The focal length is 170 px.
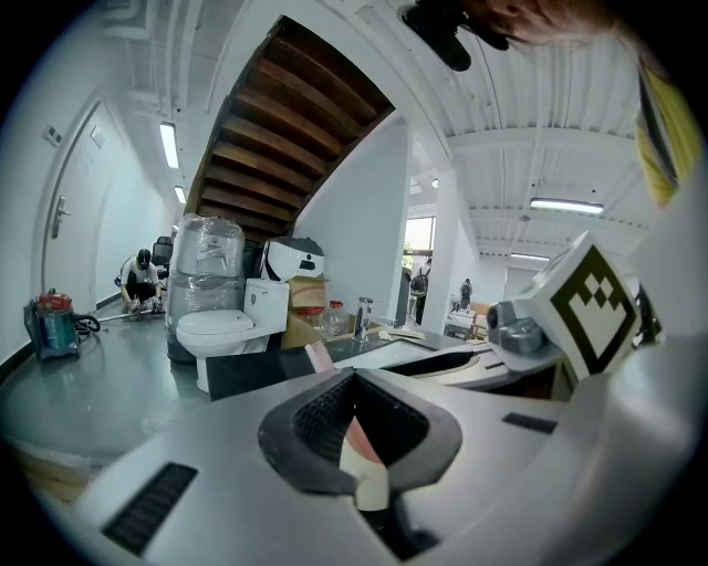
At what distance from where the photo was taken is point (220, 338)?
755mm

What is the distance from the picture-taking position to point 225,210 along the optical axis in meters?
1.706

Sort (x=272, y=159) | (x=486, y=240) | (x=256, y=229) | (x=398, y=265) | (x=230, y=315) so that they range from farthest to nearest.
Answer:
(x=486, y=240) → (x=256, y=229) → (x=272, y=159) → (x=398, y=265) → (x=230, y=315)

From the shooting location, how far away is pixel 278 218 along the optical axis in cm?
208.0

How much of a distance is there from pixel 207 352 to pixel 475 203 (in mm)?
4142

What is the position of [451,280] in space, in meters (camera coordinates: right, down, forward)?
(1.110, -0.050, 1.730)

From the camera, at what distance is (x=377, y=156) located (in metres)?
1.385

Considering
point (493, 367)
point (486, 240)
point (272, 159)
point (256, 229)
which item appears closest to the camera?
point (493, 367)

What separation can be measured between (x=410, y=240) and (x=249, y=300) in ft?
17.016

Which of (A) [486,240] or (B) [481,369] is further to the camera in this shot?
(A) [486,240]

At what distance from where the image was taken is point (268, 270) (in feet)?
4.508

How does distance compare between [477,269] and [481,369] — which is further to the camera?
[477,269]

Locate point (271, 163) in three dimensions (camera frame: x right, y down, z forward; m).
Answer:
(-0.873, -1.299, 1.444)

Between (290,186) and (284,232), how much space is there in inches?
28.78

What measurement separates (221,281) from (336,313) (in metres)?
0.951

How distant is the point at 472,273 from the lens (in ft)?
17.688

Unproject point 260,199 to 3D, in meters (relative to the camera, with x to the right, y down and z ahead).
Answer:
(-1.177, -1.080, 1.822)

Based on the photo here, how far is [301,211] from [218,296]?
1.507 m

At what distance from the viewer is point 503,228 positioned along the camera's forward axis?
3.066m

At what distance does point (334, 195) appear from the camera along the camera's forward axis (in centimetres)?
174.8

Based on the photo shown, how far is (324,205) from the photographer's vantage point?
6.104 feet

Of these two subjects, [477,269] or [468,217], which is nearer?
[468,217]

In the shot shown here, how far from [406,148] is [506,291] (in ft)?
20.356
